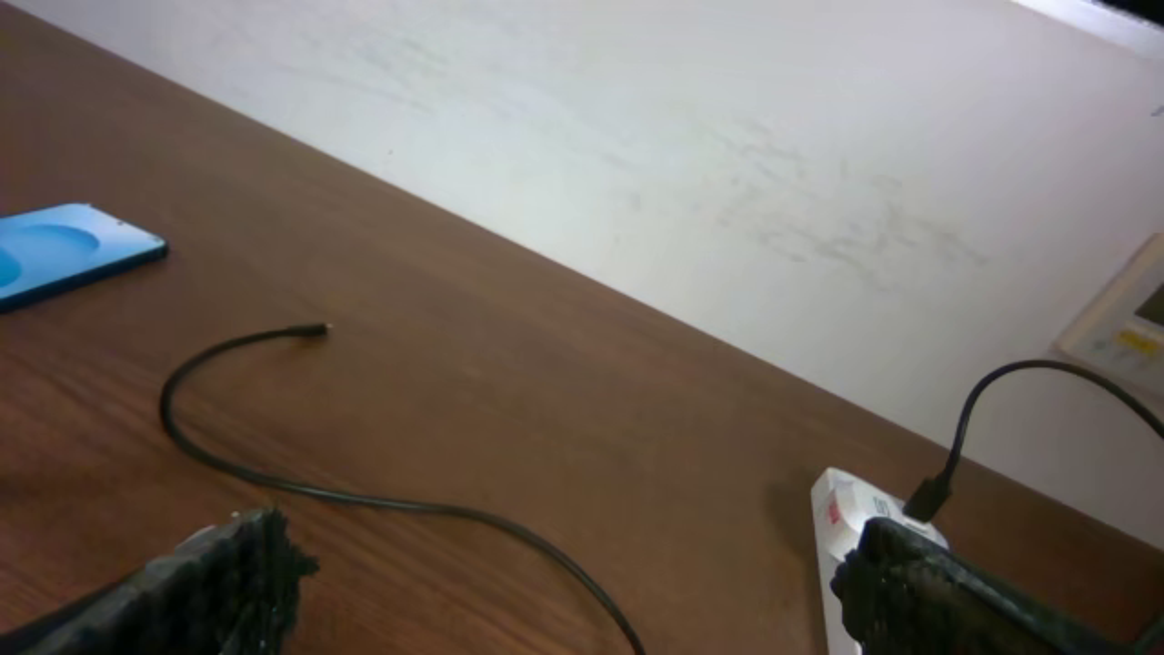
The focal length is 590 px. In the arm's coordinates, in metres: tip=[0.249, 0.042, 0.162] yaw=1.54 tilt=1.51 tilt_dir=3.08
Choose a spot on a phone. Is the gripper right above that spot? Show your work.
Phone: at (66, 244)
Going straight down, the gripper lands: below the image
Gap right in the image ≈ -0.280 m
Gap up in the image ≈ 0.276 m
Image right, in the arm's axes = (cos(yaw), sin(yaw)) = (cos(1.54), sin(1.54)) = (0.031, 1.000)
Image up, in the arm's axes = (-sin(yaw), cos(yaw)) = (-1.000, 0.031)
Move = gap right × image right + gap up × image up = -0.280 × (0.031, 1.000) + 0.276 × (-1.000, 0.031) = (-0.285, -0.271) m
Goal = tip + move = (0.249, 0.042) + (-0.285, -0.271) = (-0.036, -0.229) m
Distance to move = √((-0.285)² + (-0.271)²) = 0.393 m
Lined up (within 0.02 m)? 0.393 ≥ 0.02, so no
